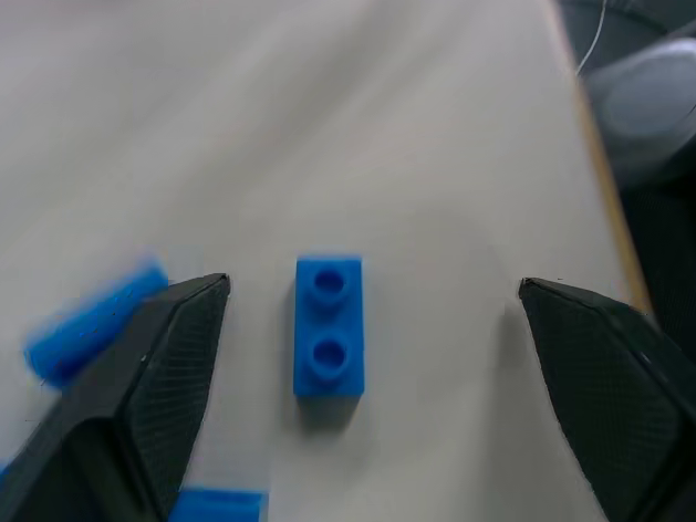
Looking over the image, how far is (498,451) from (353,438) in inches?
1.23

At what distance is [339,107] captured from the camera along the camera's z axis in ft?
0.43

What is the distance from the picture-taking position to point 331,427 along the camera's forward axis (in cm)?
9.4

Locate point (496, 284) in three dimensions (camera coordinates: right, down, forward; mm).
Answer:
(36, 6, 106)

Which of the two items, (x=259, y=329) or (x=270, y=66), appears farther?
(x=270, y=66)

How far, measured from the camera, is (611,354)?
0.07 metres

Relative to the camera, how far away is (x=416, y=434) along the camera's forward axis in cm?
9.4

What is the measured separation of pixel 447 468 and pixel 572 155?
0.09 m

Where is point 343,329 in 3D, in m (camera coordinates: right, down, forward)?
(-0.001, 0.015, 0.094)

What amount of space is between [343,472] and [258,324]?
0.122 ft

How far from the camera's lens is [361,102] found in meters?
0.13

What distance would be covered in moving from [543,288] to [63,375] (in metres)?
0.10

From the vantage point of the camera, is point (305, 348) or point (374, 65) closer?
point (305, 348)

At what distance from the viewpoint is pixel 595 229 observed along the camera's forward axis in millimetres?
114

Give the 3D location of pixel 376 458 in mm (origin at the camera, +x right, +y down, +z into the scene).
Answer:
(6, 42, 92)

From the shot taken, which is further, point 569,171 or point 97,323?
point 569,171

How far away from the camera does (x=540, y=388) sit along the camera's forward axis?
3.85 inches

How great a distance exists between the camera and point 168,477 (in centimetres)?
6.7

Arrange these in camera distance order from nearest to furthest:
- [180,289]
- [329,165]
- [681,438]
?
[681,438] → [180,289] → [329,165]

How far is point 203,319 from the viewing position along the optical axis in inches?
3.22

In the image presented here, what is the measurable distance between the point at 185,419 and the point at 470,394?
0.197 feet

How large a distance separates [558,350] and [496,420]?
0.02 metres

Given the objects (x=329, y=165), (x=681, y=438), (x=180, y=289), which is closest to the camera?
(x=681, y=438)
